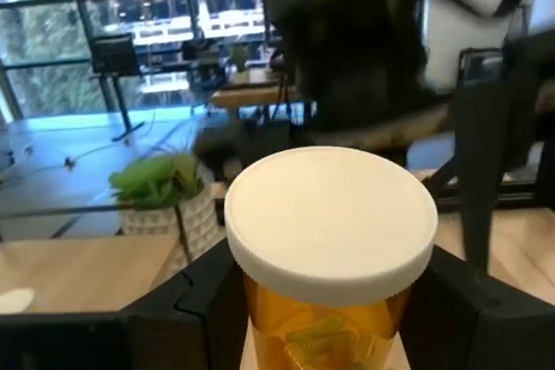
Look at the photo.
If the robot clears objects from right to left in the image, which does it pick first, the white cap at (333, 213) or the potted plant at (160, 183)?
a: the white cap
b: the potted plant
a: the white cap
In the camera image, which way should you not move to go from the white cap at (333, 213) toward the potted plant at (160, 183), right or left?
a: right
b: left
a: right
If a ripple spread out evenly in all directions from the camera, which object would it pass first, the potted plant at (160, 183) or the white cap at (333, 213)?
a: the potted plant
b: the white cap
b: the white cap
